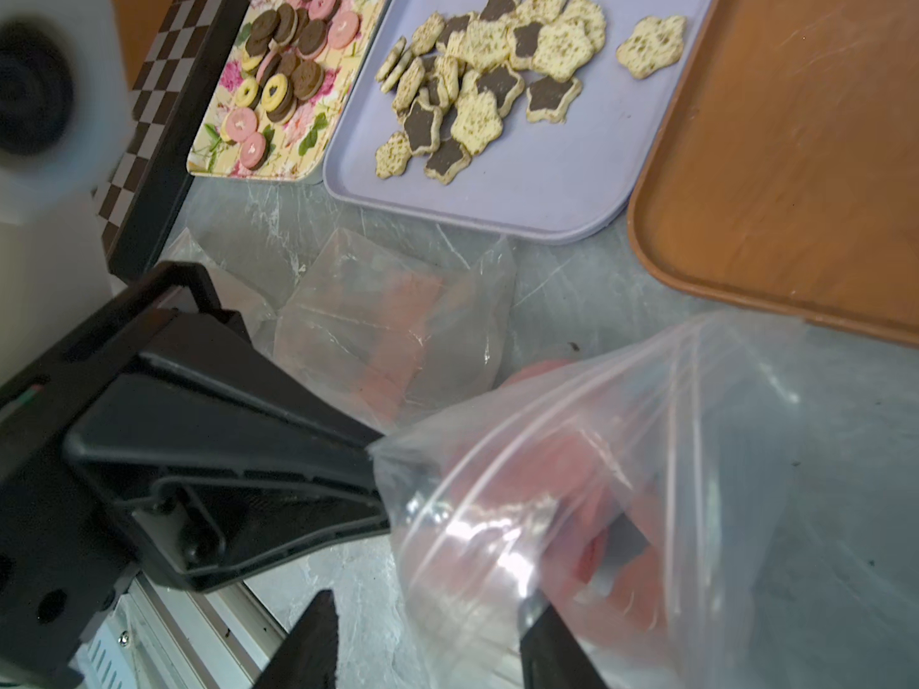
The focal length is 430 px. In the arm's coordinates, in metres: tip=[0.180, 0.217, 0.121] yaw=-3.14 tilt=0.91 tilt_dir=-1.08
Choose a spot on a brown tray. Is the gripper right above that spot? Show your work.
Brown tray: at (840, 196)
Spot straight below the gripper: (561, 568)
Offset right in the picture ≈ 0.116 m
Offset up in the picture ≈ 0.128 m
Picture right, in the arm's axes = (cos(yaw), sin(yaw)) = (cos(-3.14), sin(-3.14)) = (-1.000, -0.002)
Picture up, in the arm's axes = (-sin(yaw), cos(yaw)) = (0.002, -1.000)
Move = offset right × picture right + offset up × picture up = 0.116 × (-1.000, -0.002) + 0.128 × (0.002, -1.000) = (-0.116, -0.128) m
Target = tip + move = (0.180, 0.217) + (-0.116, -0.128) = (0.064, 0.089) m
Distance to move = √((-0.116)² + (-0.128)²) = 0.173 m
Lined up (within 0.02 m)? 0.173 ≥ 0.02, so no
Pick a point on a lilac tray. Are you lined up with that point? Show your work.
Lilac tray: at (549, 182)
Spot straight below the gripper: (561, 568)
Offset right in the picture ≈ 0.010 m (measured parallel to the ground, though from here the point appears left of the landing spot)
Offset up in the picture ≈ 0.178 m
Picture right, in the arm's axes = (cos(yaw), sin(yaw)) = (cos(-3.14), sin(-3.14)) = (-1.000, -0.002)
Picture up, in the arm's axes = (-sin(yaw), cos(yaw)) = (0.002, -1.000)
Move = offset right × picture right + offset up × picture up = 0.010 × (-1.000, -0.002) + 0.178 × (0.002, -1.000) = (-0.010, -0.178) m
Target = tip + move = (0.180, 0.217) + (-0.010, -0.178) = (0.170, 0.039) m
Distance to move = √((-0.010)² + (-0.178)²) = 0.178 m
Lined up (within 0.02 m)? 0.178 ≥ 0.02, so no
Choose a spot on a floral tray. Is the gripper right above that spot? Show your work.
Floral tray: at (300, 138)
Spot straight below the gripper: (561, 568)
Offset right in the picture ≈ -0.189 m
Offset up in the picture ≈ 0.300 m
Picture right, in the arm's axes = (cos(yaw), sin(yaw)) = (cos(-3.14), sin(-3.14)) = (-1.000, -0.002)
Picture up, in the arm's axes = (-sin(yaw), cos(yaw)) = (0.002, -1.000)
Move = offset right × picture right + offset up × picture up = -0.189 × (-1.000, -0.002) + 0.300 × (0.002, -1.000) = (0.190, -0.300) m
Target = tip + move = (0.180, 0.217) + (0.190, -0.300) = (0.370, -0.083) m
Distance to move = √(0.190² + (-0.300)²) = 0.355 m
Lined up (within 0.02 m)? 0.355 ≥ 0.02, so no
